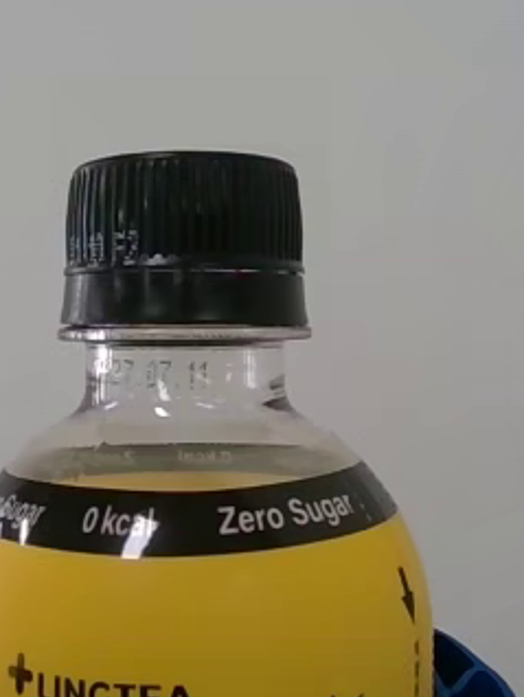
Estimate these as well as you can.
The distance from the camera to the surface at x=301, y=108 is thirty-one centimetres.
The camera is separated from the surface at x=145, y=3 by thirty-two centimetres.
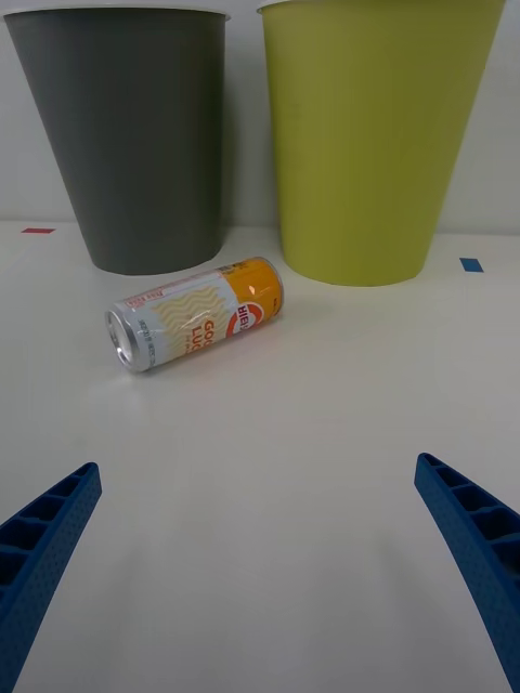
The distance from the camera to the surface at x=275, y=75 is thirty-six centimetres.
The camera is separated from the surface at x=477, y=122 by forty-seven centimetres.
